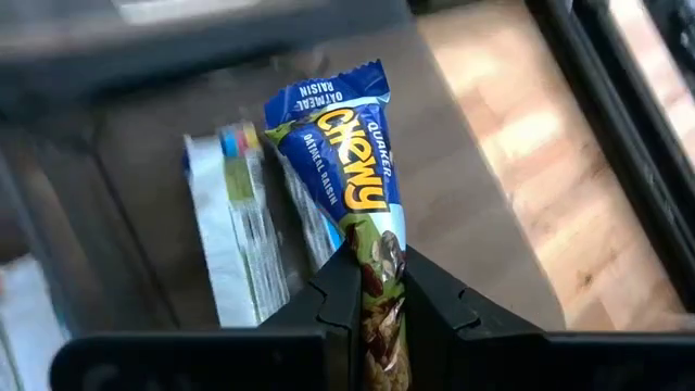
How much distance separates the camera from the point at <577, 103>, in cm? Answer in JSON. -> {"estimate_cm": 30.3}
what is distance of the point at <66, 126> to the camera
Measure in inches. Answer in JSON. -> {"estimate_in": 6.0}
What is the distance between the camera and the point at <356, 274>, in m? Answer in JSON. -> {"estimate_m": 0.082}
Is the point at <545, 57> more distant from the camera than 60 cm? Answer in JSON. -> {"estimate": false}
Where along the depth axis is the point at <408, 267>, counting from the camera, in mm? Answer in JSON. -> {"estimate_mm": 86}
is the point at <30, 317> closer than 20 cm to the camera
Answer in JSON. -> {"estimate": true}
